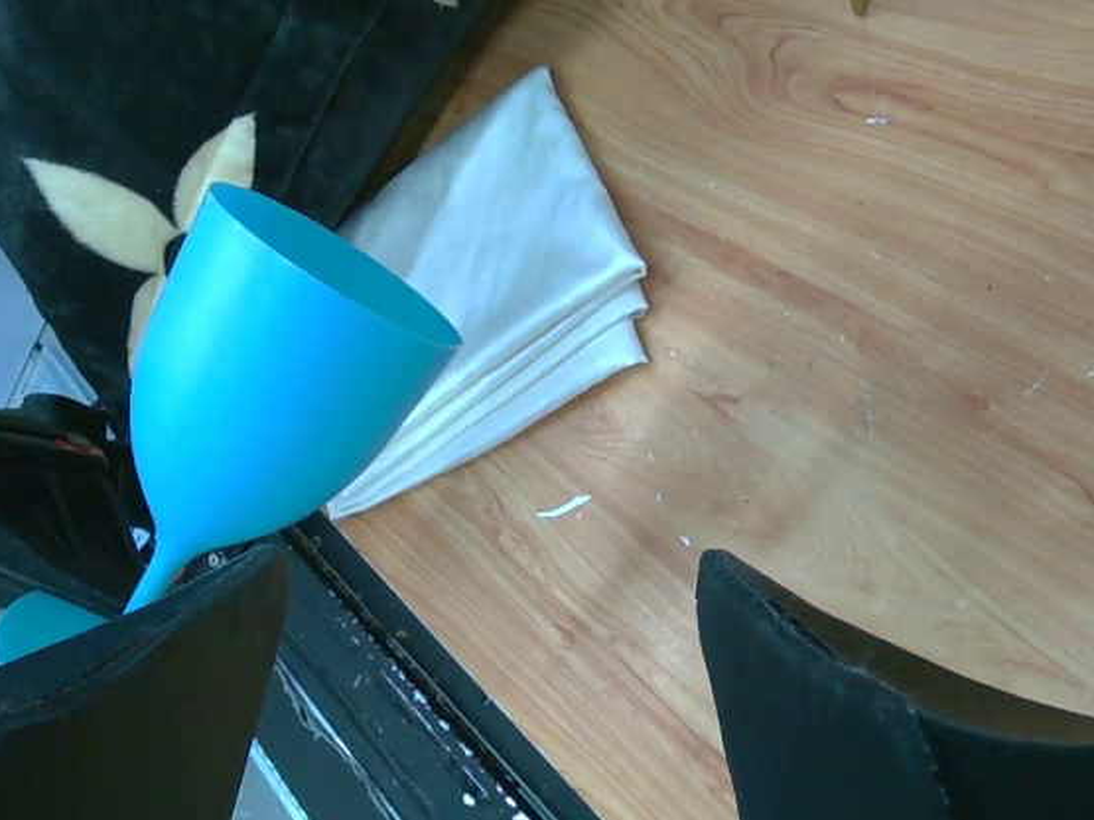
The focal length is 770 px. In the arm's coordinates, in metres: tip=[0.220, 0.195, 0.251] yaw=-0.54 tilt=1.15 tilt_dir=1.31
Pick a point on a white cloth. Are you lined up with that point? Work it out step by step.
White cloth: at (499, 225)
Going straight down, the gripper lands at: (781, 601)
Offset right in the image ≈ -0.146 m
Offset up in the image ≈ 0.222 m
Image right, in the arm's axes = (cos(yaw), sin(yaw)) = (cos(-0.54), sin(-0.54)) = (0.858, -0.514)
Image up, in the arm's axes = (-sin(yaw), cos(yaw)) = (0.514, 0.858)
Move = offset right * image right + offset up * image up = -0.146 * (0.858, -0.514) + 0.222 * (0.514, 0.858) = (-0.011, 0.266) m
Target = tip + move = (0.220, 0.195) + (-0.011, 0.266) = (0.209, 0.461) m
Distance to move = sqrt((-0.011)^2 + 0.266^2) = 0.266 m
Lined up (within 0.02 m)? 0.266 >= 0.02, so no
